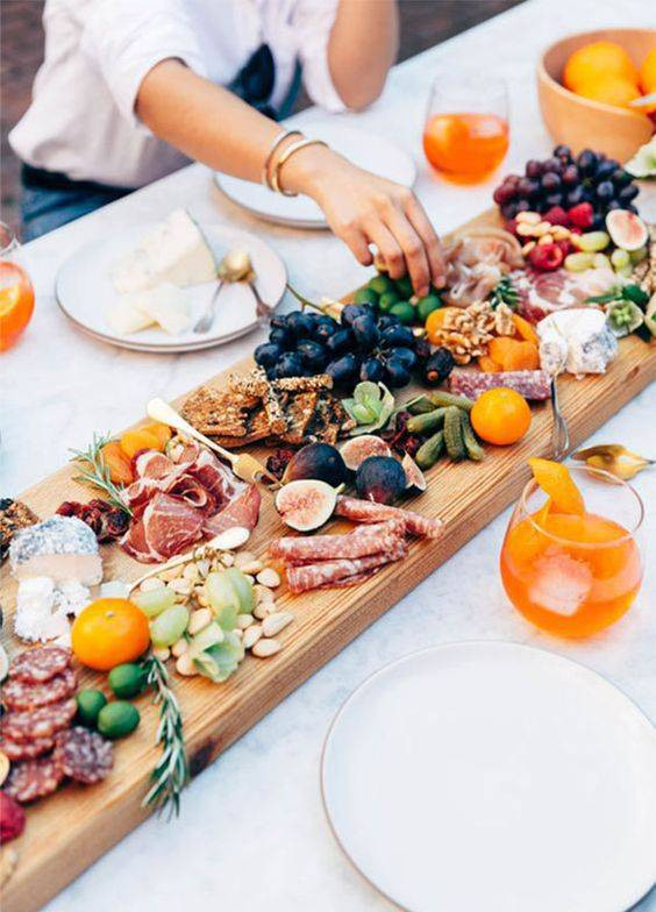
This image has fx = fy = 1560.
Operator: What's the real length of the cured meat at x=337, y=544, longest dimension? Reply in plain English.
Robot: Around 92 millimetres, longest side.
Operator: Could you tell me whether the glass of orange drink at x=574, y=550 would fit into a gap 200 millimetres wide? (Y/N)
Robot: Y.
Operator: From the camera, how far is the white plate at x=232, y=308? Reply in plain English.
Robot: It's 1354 millimetres away.
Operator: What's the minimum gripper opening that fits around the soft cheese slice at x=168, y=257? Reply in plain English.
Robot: Somewhere near 57 millimetres.
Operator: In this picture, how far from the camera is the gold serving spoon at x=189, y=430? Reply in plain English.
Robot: I'd say 1170 millimetres.
